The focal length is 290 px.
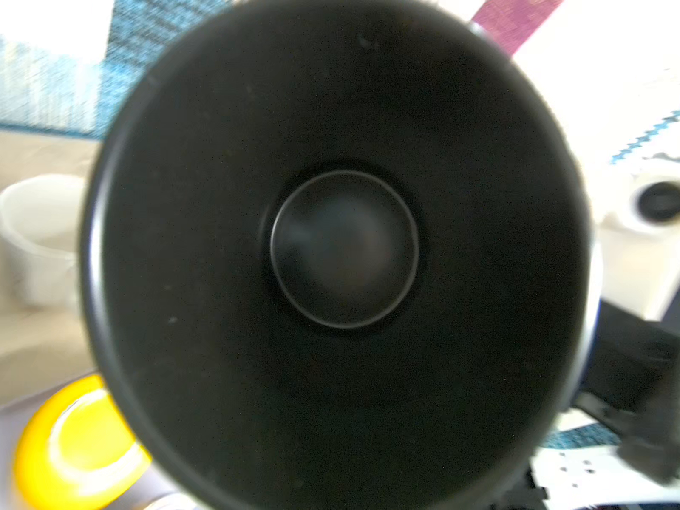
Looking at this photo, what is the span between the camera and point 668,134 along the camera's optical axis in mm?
485

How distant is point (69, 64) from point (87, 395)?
41.0 cm

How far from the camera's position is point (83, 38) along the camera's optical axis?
1.204ft

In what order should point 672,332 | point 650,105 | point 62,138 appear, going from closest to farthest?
point 672,332 → point 62,138 → point 650,105

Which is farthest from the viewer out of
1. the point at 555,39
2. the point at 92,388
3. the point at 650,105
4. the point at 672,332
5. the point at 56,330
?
the point at 555,39

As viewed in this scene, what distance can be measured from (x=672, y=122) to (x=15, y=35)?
97.1 centimetres

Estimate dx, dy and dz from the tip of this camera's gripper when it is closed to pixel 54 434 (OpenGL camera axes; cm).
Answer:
(-18.1, -5.8, -9.2)

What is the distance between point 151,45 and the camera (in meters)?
0.416

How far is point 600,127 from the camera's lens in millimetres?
540

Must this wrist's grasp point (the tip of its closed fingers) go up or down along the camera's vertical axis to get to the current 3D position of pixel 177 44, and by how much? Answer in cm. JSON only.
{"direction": "up", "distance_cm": 8.0}

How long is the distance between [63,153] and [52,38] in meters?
0.131

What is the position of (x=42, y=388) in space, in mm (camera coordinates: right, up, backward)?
(-267, -113, -268)

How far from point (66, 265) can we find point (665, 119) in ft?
2.862

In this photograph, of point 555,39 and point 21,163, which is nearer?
point 21,163

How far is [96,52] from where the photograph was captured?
0.385 m

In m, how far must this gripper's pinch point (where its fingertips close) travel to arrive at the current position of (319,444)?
0.032

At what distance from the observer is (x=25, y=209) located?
250 millimetres

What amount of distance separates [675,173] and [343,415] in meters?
0.187

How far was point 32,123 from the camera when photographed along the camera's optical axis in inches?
15.81

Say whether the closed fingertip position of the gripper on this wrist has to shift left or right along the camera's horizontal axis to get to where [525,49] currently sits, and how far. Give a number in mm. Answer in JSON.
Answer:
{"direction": "right", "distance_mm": 395}

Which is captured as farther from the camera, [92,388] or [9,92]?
[9,92]

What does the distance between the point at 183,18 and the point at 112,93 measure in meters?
0.151

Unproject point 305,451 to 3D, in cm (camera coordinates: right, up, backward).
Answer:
(-0.7, -3.9, -6.2)

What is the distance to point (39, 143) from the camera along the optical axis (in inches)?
15.25

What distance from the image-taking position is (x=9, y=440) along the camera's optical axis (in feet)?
0.786

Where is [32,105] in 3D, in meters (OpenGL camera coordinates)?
(-0.412, 0.189, -0.388)

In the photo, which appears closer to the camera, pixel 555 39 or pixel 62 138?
pixel 62 138
